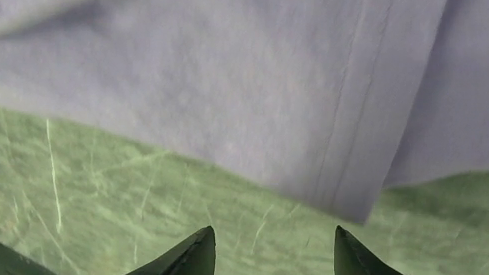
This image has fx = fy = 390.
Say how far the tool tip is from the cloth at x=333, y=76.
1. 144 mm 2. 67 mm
2
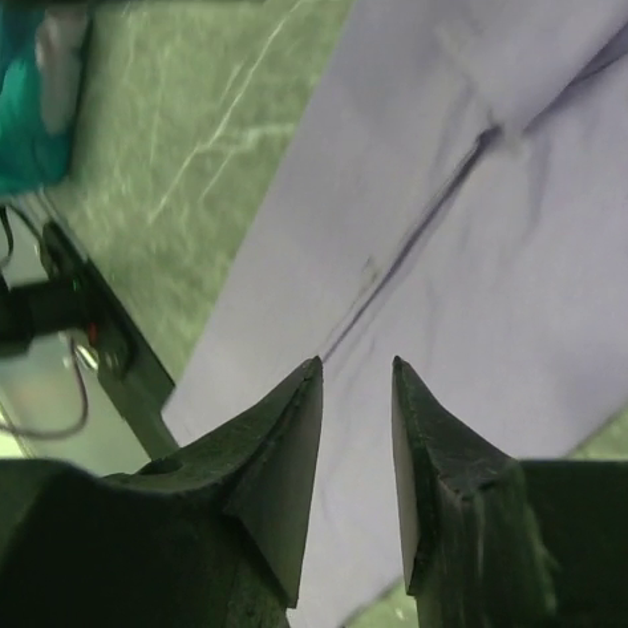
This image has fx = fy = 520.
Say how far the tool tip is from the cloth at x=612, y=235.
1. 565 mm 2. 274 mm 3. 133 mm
3
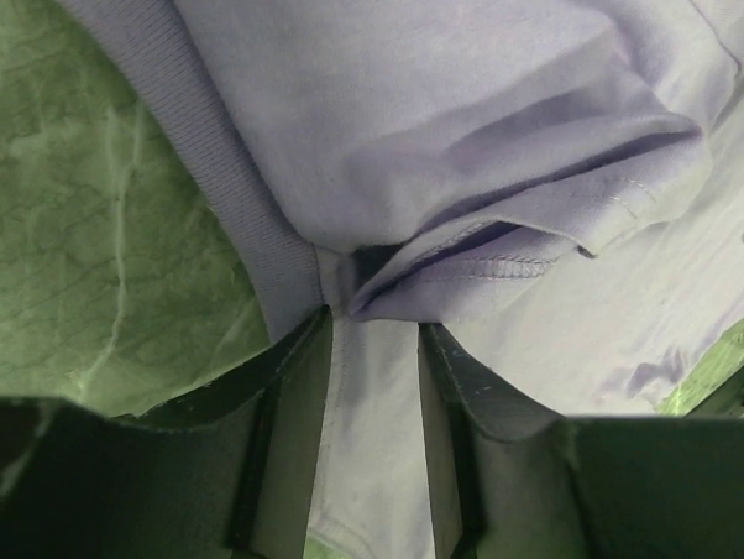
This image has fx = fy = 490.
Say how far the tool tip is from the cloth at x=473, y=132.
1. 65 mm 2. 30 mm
1
